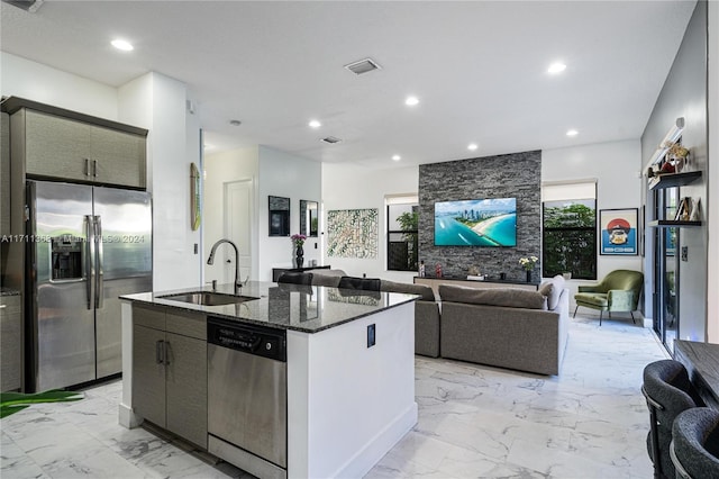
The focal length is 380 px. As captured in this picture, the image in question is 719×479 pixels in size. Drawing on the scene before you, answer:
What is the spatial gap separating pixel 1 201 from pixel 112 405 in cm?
188

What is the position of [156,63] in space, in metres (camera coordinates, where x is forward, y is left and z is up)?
(3.46, 1.84, 1.60)

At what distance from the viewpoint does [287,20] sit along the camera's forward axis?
2.79 metres

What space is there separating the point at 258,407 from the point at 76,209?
251 centimetres

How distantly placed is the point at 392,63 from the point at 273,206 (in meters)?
3.86

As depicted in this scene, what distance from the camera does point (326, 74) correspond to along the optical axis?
372cm

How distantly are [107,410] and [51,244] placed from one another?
1394 millimetres

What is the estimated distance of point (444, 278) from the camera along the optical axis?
24.5 feet

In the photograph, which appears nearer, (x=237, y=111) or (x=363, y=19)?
(x=363, y=19)

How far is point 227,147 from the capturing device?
6.68 m

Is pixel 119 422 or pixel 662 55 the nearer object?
pixel 119 422

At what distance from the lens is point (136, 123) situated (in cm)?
377

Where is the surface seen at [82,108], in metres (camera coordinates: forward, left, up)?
(3.75, 2.73, 1.29)

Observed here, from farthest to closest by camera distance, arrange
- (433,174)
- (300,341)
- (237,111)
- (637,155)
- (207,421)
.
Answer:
(433,174), (637,155), (237,111), (207,421), (300,341)

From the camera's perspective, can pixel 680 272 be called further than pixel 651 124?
No

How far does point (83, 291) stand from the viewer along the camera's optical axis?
325cm

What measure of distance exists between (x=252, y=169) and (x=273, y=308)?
4.92 meters

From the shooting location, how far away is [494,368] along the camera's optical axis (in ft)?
12.6

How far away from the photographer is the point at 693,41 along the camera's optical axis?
283cm

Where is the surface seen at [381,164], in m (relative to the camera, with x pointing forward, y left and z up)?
(8.14, -0.47, 1.60)

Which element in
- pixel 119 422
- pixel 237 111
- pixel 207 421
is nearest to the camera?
pixel 207 421

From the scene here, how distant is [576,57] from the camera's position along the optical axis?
336 cm

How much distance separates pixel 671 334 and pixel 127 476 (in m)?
5.29
